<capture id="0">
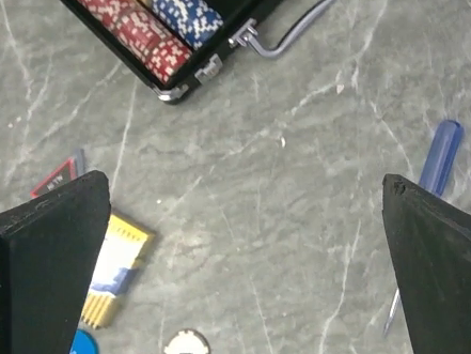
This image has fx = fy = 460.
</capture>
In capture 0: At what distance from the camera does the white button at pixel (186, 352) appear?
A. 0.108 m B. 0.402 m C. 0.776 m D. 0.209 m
B
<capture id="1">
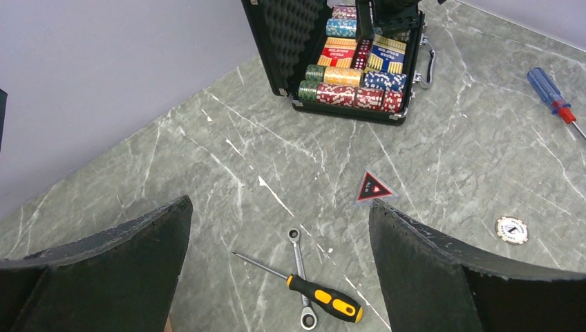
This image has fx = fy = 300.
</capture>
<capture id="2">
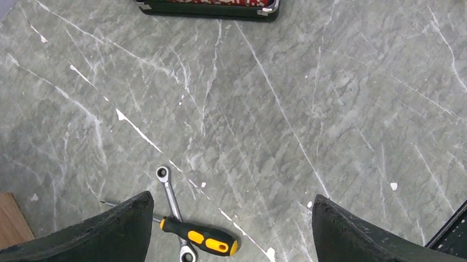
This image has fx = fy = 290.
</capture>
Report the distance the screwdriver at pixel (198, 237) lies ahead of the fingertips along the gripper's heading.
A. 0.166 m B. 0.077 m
B
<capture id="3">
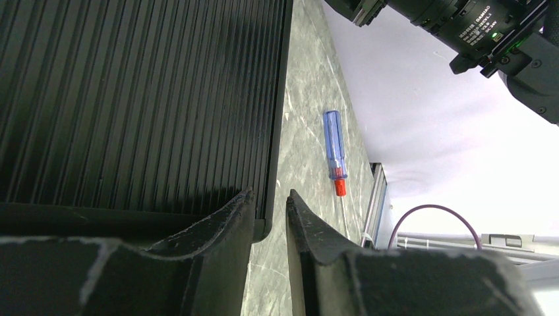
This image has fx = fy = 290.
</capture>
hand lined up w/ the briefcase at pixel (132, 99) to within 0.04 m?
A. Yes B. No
B
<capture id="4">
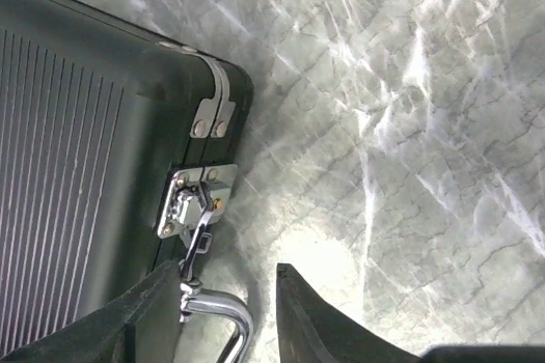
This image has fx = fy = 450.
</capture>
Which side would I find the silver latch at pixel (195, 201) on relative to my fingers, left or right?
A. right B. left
B
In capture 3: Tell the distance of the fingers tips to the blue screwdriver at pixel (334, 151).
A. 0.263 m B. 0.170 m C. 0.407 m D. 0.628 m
A
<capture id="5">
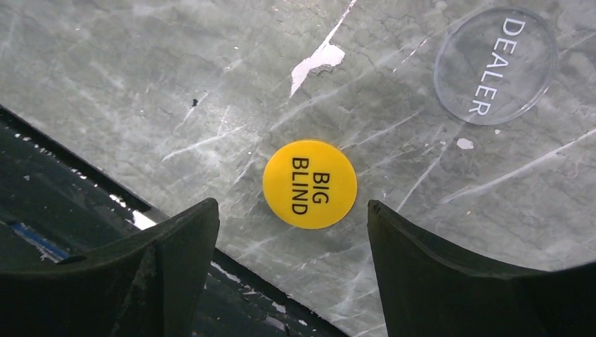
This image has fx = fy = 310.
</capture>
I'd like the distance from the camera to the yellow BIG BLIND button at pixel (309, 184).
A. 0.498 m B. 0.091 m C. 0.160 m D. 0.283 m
C
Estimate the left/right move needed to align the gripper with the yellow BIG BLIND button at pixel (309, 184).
0.009 m right
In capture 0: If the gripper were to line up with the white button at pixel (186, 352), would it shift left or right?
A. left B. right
A
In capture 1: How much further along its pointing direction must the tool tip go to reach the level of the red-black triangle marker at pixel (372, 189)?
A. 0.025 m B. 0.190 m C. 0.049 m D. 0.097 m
B
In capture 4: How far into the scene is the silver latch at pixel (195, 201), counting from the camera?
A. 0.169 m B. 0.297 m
A
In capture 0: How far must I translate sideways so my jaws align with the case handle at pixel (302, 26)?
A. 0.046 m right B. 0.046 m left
A
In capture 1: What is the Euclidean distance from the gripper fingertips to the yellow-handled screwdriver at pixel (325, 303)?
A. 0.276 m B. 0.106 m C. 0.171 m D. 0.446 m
A
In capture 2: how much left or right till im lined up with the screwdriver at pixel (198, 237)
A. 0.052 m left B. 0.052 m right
A
